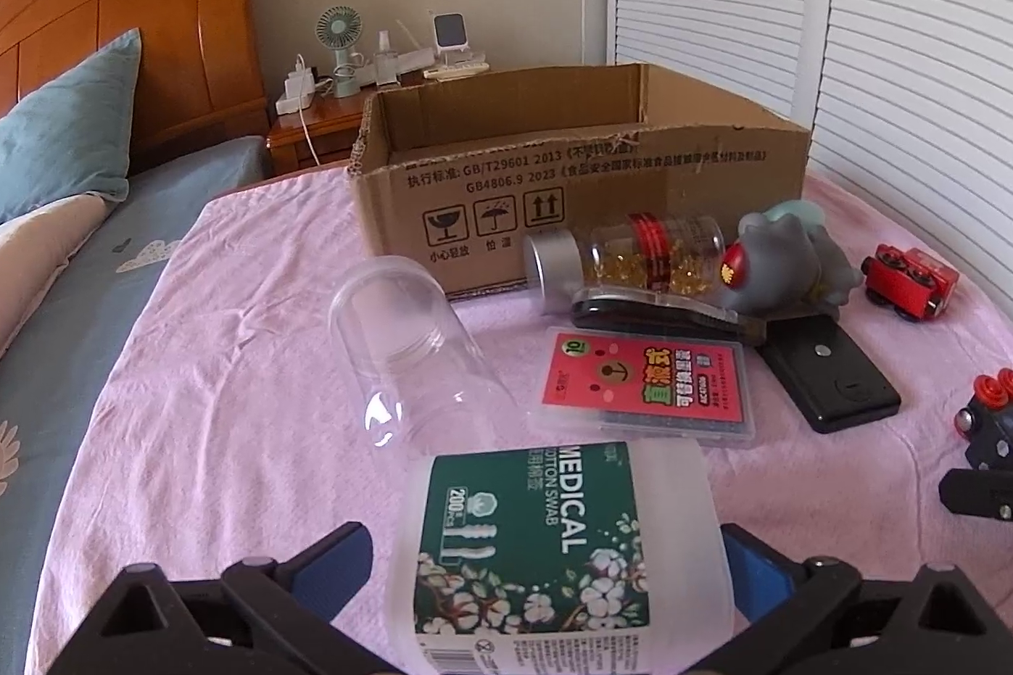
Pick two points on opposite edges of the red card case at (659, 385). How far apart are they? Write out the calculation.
True size: about 8.1 cm
Opposite edges: (546, 372), (748, 396)
Size in the image = sqrt((748 - 546)^2 + (396 - 372)^2) = 203 px
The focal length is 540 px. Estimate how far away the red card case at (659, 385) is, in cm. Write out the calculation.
Distance from the camera = focal length * true size / size in the image = 540 * 8.1 / 203 = 21.5 cm
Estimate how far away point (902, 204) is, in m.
0.501
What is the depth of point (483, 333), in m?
0.251
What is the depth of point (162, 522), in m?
0.177
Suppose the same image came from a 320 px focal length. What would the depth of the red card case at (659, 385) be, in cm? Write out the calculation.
Distance from the camera = focal length * true size / size in the image = 320 * 8.1 / 203 = 12.8 cm
